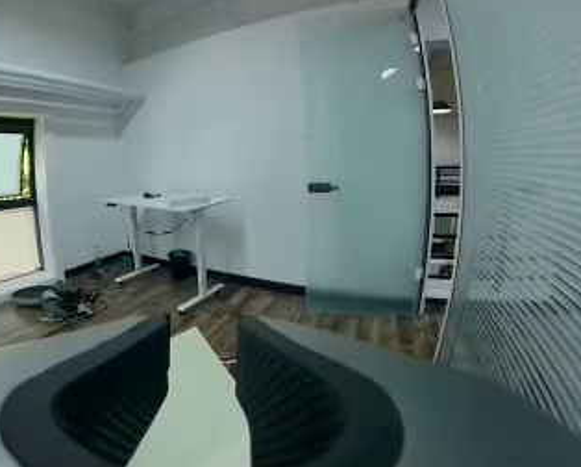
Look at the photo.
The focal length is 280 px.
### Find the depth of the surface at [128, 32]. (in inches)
roughly 95.8 inches

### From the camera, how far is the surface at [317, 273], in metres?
roughly 2.386 metres

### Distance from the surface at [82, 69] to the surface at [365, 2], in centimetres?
roughly 281.8 centimetres

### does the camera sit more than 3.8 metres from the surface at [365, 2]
no

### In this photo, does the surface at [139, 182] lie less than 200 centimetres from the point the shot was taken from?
no

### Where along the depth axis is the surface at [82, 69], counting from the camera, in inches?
roughly 81.1 inches

